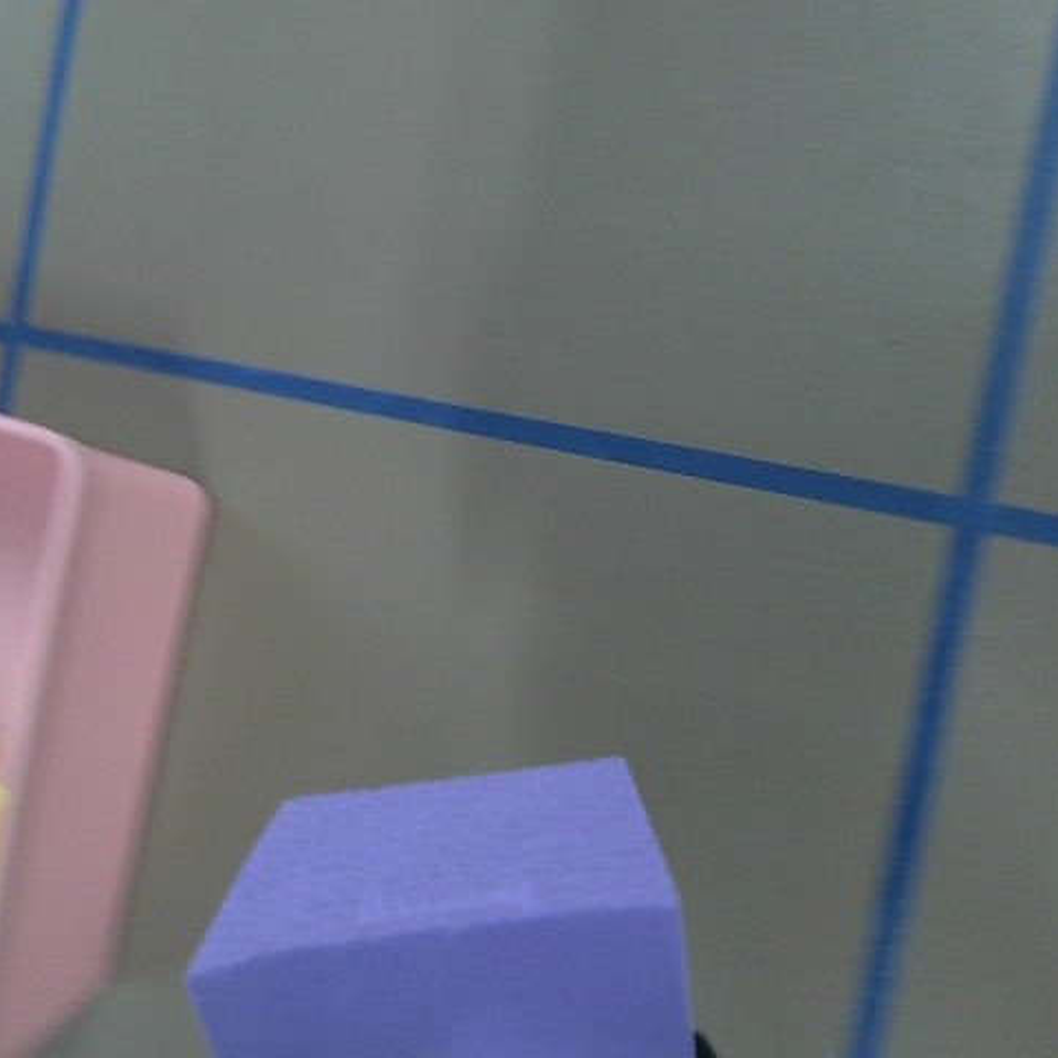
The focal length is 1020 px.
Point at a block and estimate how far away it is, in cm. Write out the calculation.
Pixel: (486, 915)
Opposite edges: (221, 908), (677, 908)
Span in pixels = 677 - 221 = 456 px
Actual span ≈ 5.4 cm
Depth = focal length · actual span / span in pixels = 1020 · 5.4 / 456 = 12.1 cm
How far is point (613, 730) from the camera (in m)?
0.358
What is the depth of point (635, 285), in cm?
36.3
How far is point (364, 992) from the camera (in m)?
0.116
